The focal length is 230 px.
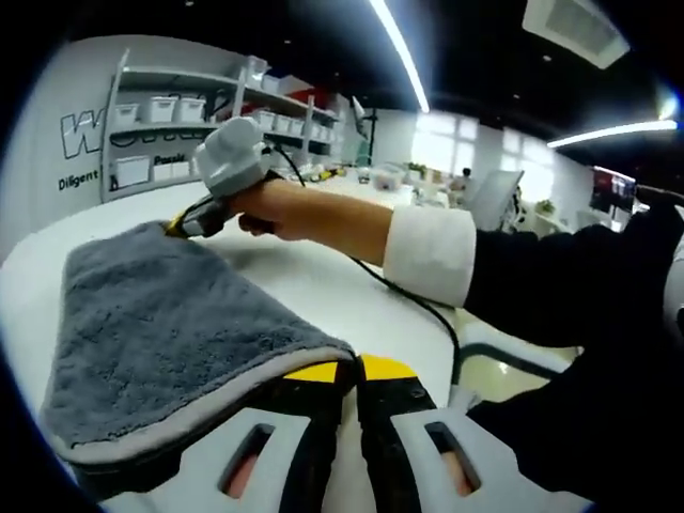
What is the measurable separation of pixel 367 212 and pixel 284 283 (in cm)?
10.4

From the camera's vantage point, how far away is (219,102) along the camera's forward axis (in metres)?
2.162

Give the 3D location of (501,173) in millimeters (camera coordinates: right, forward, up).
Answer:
(778, 887, 413)

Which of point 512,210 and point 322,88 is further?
point 322,88

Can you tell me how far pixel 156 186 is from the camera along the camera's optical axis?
5.125ft

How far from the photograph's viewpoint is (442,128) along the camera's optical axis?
15.501 feet

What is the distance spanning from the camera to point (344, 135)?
5056mm

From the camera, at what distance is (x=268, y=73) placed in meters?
2.721

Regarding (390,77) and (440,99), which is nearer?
(390,77)

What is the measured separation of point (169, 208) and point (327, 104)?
514.9 cm

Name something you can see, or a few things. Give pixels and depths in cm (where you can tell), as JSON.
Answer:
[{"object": "white table", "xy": [310, 273], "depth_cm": 23.9}, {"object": "grey towel", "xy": [160, 321]}]

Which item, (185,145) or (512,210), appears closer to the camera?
(185,145)

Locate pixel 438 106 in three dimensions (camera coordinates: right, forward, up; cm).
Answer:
(236.5, 453.1, 382.8)

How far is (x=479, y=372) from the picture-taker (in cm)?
26.0

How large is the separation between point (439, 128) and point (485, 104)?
4.896 feet

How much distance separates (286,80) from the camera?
313.7cm

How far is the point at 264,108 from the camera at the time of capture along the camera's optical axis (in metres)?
2.886

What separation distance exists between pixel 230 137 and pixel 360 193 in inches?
28.98
